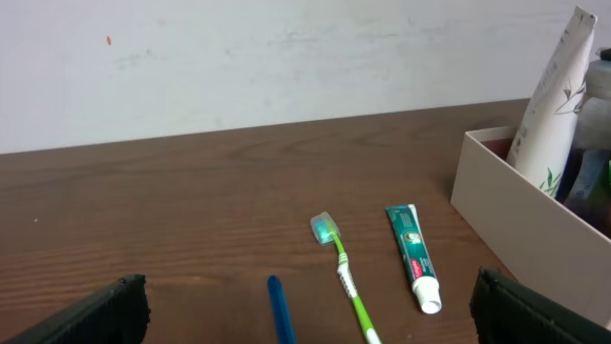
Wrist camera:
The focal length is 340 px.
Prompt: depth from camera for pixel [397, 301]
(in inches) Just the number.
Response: 11.6

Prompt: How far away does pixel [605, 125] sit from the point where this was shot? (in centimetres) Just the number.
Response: 30.0

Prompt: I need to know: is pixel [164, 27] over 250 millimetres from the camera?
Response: Yes.

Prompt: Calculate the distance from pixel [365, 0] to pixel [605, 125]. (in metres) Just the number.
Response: 0.378

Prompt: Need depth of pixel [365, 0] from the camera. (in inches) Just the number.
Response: 21.4

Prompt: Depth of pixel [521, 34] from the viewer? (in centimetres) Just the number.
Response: 60.7

